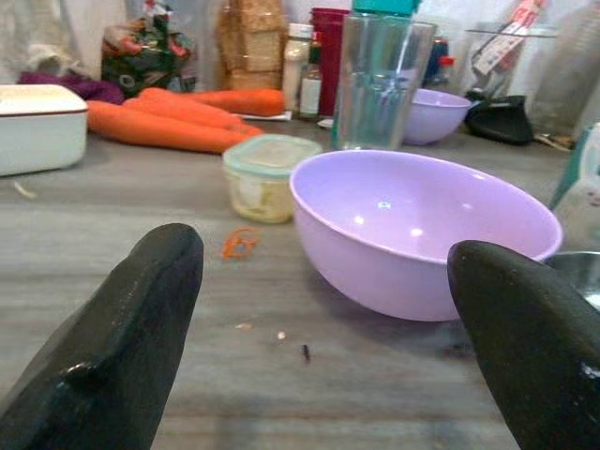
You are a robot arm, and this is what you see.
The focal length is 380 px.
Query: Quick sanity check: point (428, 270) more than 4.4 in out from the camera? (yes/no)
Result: Yes.
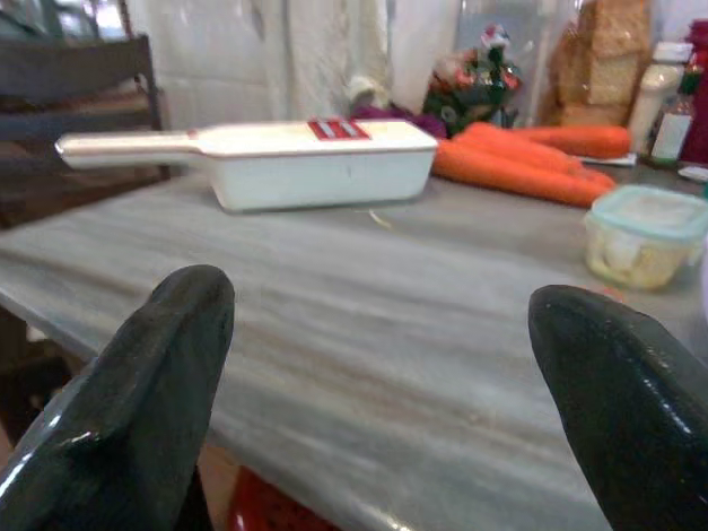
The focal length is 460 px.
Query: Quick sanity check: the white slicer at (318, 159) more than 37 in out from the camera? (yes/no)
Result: No.
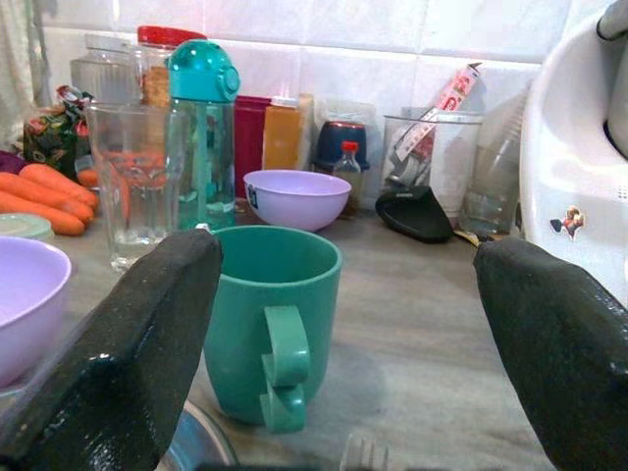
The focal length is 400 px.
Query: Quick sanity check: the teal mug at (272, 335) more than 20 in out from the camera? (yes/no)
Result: No.
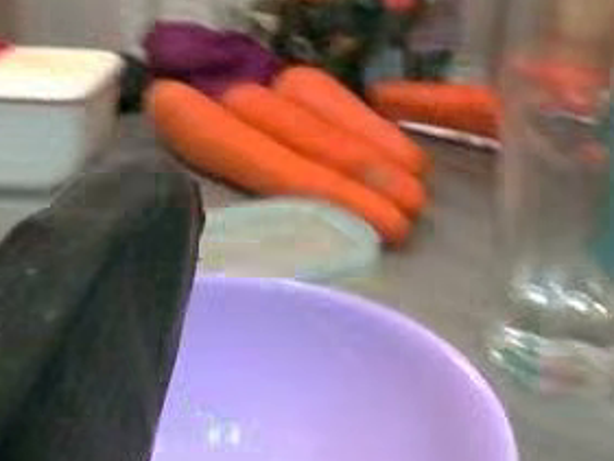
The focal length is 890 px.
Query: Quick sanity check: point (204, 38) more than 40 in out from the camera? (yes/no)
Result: No.
